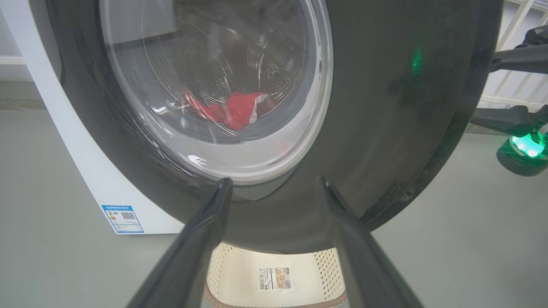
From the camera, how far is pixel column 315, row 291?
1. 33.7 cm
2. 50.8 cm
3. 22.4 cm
2
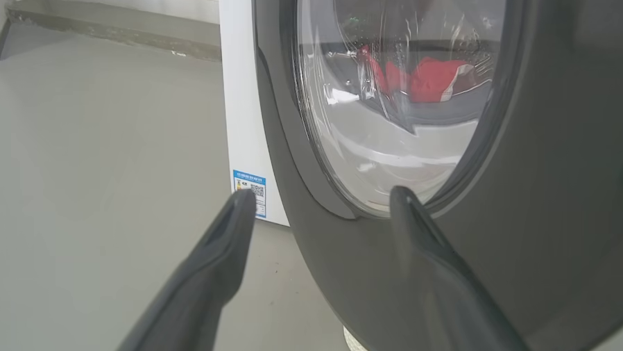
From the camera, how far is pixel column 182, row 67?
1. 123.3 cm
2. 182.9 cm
1
